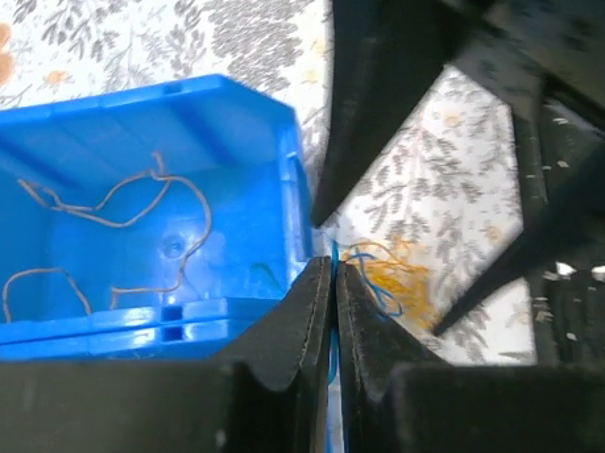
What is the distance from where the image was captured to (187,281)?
0.405m

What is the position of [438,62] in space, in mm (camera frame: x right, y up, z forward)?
(48, 58, 177)

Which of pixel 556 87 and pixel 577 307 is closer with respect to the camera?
pixel 556 87

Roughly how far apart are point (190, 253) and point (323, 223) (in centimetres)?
23.3

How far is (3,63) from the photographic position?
50.6 centimetres

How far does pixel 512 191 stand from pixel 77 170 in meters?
0.336

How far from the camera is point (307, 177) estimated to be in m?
0.411

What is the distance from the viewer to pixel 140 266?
41.5 centimetres

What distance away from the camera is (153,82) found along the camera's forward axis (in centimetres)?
46.8

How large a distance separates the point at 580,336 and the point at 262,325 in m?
0.326

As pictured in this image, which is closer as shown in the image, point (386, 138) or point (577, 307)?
point (386, 138)

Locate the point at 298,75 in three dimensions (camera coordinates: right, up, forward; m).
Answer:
(-0.003, 0.129, 0.441)

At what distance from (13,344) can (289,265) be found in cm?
16.2

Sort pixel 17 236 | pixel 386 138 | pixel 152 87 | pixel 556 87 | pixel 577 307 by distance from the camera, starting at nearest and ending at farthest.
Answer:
pixel 556 87 → pixel 386 138 → pixel 152 87 → pixel 577 307 → pixel 17 236

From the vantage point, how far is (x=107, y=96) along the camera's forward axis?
13.14 inches

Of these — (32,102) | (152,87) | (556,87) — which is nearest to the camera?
(556,87)

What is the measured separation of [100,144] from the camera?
37.5 centimetres

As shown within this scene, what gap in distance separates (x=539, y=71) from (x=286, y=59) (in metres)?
0.336

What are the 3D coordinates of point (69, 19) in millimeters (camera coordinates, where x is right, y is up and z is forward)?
(-225, 201, 507)

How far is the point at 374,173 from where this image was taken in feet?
1.323

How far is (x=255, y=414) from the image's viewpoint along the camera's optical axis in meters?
0.040

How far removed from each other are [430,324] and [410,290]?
2.8 centimetres

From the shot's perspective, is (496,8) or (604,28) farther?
(496,8)
